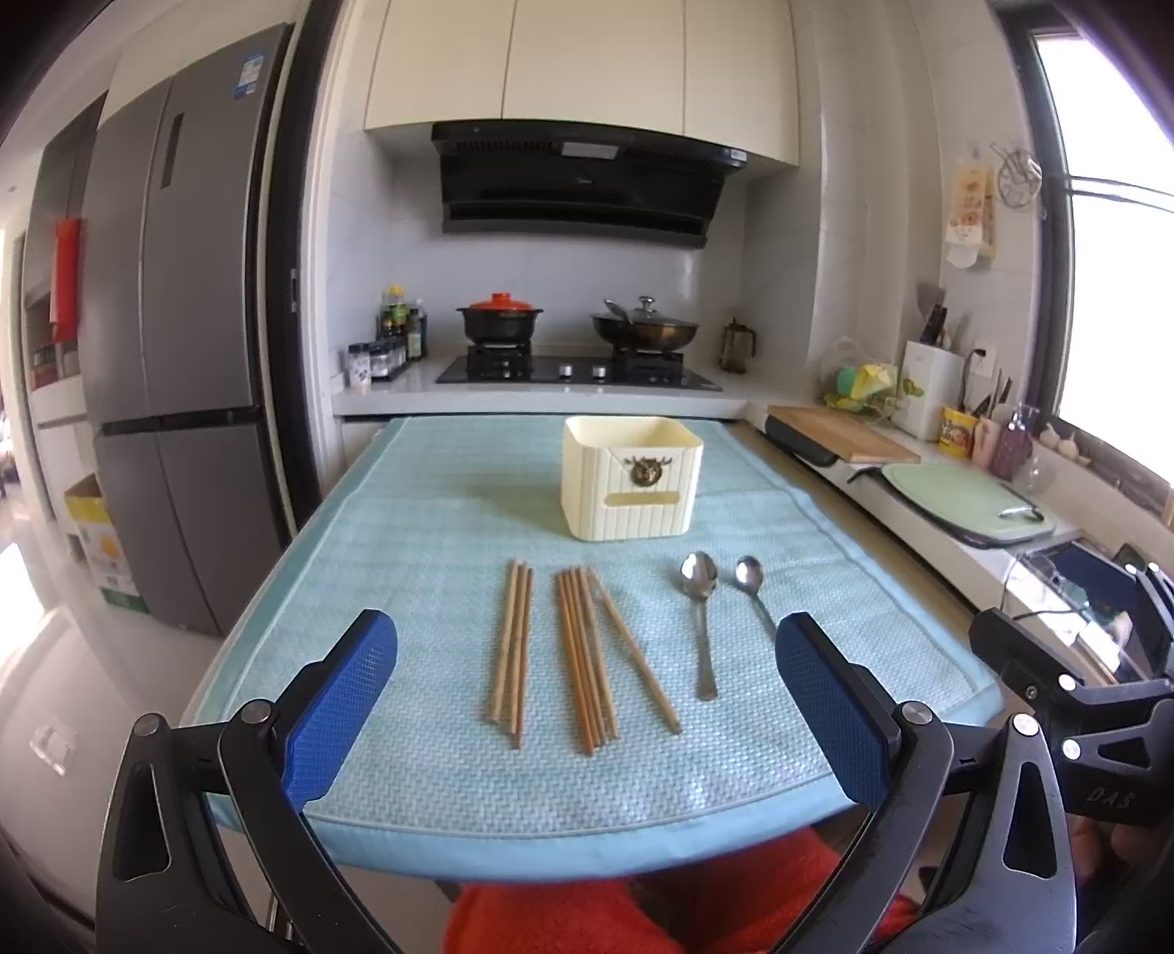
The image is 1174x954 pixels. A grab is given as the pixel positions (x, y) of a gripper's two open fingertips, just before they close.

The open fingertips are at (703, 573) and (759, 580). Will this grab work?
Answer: No

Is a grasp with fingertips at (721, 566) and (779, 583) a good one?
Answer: Yes

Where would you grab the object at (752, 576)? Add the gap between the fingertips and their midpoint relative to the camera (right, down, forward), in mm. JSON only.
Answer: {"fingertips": [[719, 576], [775, 581]], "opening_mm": 69, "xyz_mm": [192, 108, 498]}

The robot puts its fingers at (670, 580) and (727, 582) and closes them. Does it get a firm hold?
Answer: Yes

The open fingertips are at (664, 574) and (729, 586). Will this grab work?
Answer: Yes

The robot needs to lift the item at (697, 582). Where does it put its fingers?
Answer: [[672, 576], [723, 582]]

